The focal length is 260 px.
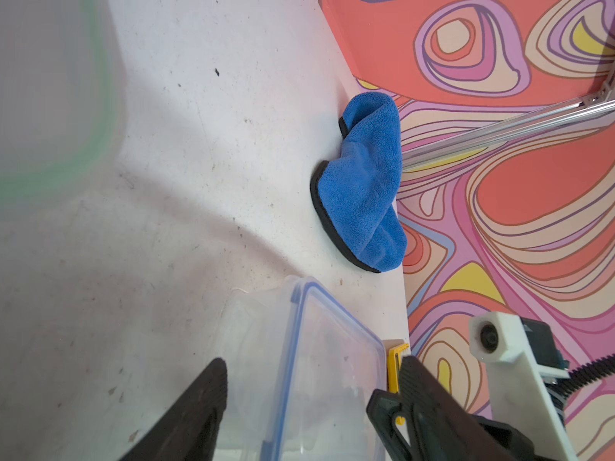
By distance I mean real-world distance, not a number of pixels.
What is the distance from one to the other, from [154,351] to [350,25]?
20.81 inches

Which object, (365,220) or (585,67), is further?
(585,67)

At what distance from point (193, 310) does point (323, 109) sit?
0.284 meters

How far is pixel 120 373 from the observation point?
106 mm

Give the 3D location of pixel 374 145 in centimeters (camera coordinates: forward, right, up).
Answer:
(34.5, 9.1, 10.7)

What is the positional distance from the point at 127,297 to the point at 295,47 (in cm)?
29.5

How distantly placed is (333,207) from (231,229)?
0.474 ft

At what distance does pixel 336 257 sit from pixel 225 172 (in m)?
0.165

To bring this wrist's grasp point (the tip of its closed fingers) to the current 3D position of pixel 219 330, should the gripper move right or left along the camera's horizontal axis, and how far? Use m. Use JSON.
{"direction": "left", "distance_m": 0.052}

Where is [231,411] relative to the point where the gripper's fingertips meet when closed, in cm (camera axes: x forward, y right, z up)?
(4.8, -4.4, -4.4)

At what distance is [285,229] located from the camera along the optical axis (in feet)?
0.712

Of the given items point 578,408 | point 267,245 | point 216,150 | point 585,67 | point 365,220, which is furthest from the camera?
point 585,67

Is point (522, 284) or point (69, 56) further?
point (522, 284)

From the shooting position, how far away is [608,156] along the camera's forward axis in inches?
19.43

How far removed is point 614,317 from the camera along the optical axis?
41.7cm

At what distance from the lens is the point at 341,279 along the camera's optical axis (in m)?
0.295

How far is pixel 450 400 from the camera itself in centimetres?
7.2

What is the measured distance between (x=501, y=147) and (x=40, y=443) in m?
0.801

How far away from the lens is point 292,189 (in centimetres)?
23.8

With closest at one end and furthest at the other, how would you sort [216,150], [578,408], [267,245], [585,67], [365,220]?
1. [216,150]
2. [267,245]
3. [365,220]
4. [578,408]
5. [585,67]

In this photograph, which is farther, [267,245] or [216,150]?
[267,245]

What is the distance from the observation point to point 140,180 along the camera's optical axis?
0.124 metres

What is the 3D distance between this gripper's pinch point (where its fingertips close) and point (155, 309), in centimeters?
7.8

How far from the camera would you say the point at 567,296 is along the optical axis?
45.6 centimetres

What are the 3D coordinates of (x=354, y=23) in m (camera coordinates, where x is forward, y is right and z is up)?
(0.445, 0.083, 0.338)

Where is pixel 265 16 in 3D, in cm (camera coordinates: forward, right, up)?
(24.6, -4.0, 19.2)

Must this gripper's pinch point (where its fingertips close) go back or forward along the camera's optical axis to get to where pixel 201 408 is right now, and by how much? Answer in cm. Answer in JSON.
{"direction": "back", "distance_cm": 2.1}
